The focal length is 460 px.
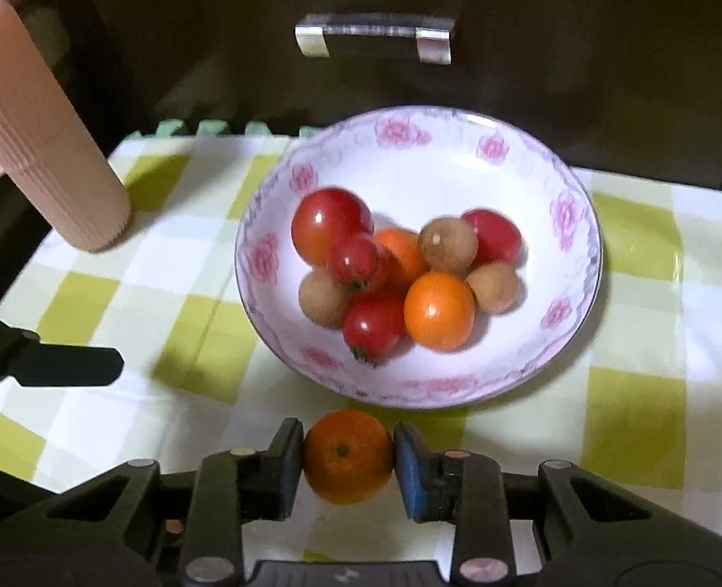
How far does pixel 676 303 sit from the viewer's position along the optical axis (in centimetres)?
21.6

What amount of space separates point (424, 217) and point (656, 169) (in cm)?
15.8

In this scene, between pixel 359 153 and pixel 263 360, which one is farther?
pixel 359 153

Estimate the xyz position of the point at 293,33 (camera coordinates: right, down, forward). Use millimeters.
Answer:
(-42, -168, 266)

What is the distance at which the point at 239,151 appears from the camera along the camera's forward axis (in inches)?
12.89

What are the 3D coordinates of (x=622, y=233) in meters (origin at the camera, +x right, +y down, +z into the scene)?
(0.154, -0.037, 0.243)

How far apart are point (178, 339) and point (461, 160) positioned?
199 mm

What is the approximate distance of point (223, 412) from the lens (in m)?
0.23

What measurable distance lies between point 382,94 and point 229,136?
4.98 inches

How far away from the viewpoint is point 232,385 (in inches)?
9.21

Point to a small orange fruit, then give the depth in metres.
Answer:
(347, 457), 0.125 metres

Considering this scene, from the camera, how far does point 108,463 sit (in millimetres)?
216

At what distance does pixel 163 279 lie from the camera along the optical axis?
27.8 centimetres

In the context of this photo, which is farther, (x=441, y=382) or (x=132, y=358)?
(x=132, y=358)

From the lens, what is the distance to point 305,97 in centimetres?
30.8

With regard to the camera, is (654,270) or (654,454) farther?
(654,270)

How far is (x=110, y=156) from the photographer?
358 millimetres

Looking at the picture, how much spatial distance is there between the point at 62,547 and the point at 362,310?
0.556 ft

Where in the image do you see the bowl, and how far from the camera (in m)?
(580, 289), 0.201 m

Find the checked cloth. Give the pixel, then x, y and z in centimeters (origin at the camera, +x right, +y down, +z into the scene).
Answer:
(655, 339), at (15.6, 2.2, 21.1)

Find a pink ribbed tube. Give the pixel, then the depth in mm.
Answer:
[29,132], 205 mm
